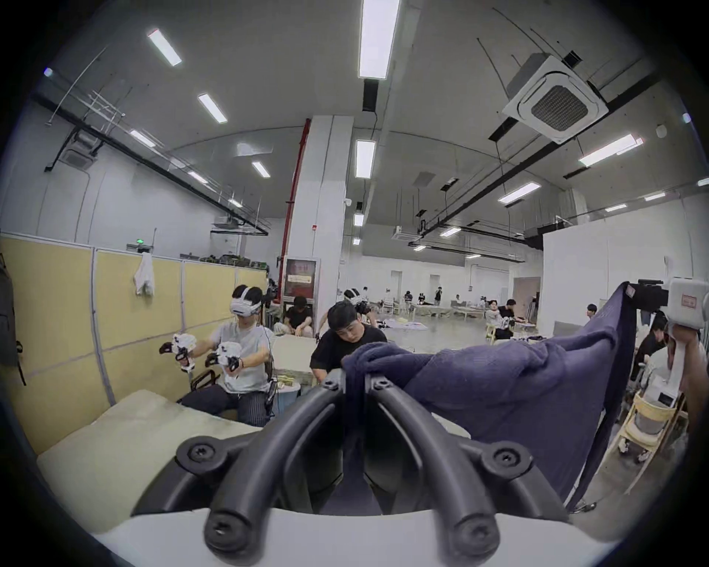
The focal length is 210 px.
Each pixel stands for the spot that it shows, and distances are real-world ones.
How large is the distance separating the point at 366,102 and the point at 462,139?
2618mm

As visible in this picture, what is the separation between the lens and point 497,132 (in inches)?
135.76

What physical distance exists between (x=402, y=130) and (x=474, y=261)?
7.53m

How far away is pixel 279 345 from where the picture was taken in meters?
2.40

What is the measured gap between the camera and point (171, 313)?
1402mm

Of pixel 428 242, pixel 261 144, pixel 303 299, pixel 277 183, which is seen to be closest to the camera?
pixel 303 299

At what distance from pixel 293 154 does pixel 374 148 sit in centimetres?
400.2

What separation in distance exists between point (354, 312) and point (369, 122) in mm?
5083

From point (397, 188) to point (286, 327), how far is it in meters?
6.86

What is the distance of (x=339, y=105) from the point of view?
11.960ft

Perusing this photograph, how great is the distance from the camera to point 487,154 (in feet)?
14.44

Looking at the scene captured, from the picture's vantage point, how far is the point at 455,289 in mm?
9481

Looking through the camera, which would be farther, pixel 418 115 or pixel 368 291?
pixel 368 291

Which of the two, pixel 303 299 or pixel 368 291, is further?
pixel 368 291

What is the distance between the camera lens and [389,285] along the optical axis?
926.4 centimetres

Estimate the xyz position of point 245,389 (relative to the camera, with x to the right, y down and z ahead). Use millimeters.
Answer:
(-739, 719, 1179)

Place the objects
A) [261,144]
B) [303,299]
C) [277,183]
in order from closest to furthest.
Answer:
[303,299], [261,144], [277,183]

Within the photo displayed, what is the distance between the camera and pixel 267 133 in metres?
4.50

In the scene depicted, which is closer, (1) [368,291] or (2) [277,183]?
(2) [277,183]

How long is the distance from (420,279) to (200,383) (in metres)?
9.29

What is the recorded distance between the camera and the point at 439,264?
9438 millimetres

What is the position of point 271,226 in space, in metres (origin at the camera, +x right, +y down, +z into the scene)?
(-4.094, -2.855, 9.671)

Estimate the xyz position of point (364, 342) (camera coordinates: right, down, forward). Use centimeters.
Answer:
(6.8, 40.7, 142.5)
